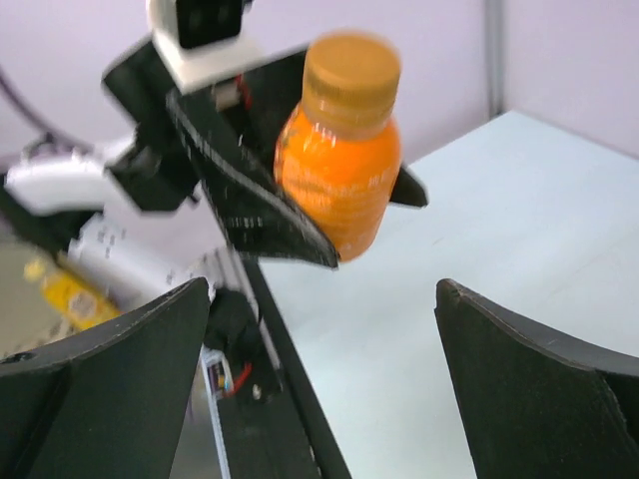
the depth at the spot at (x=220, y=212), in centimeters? 22.3
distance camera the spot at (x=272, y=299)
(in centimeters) 74.3
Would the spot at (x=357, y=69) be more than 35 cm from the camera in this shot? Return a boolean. false
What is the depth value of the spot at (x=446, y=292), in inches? 5.3
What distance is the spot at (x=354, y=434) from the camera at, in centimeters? 52.4
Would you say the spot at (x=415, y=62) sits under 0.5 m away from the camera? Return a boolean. false
